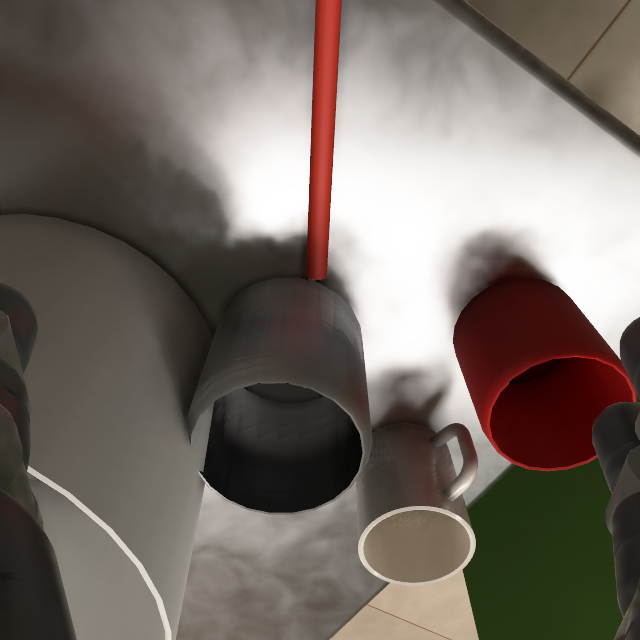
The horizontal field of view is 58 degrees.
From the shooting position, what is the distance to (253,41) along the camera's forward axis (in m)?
0.366

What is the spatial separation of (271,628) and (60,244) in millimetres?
503

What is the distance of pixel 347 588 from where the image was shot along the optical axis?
624mm

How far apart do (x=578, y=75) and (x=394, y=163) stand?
102.9 cm

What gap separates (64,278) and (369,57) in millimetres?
234

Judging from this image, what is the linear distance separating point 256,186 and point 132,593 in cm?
30.9

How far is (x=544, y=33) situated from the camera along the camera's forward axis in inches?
46.26

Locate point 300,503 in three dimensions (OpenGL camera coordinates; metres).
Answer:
(-0.013, -0.126, -0.398)

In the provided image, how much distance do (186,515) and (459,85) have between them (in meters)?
0.316

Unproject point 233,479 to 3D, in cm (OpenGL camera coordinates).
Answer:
(-6.0, -11.1, -40.5)

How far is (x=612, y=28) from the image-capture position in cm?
116.9

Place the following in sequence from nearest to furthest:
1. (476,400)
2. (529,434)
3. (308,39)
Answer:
1. (308,39)
2. (476,400)
3. (529,434)

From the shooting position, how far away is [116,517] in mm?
258

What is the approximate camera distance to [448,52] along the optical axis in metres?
0.368

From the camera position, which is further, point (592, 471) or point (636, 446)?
point (592, 471)

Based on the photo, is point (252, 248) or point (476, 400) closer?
point (476, 400)

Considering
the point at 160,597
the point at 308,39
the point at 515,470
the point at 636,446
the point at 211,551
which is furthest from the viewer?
the point at 515,470

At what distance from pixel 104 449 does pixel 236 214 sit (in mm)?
206

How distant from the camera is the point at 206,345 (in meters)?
0.440

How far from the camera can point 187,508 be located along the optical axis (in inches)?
13.21

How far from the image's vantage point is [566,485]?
997 mm

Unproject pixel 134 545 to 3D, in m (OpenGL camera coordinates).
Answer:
(-0.084, -0.102, -0.263)
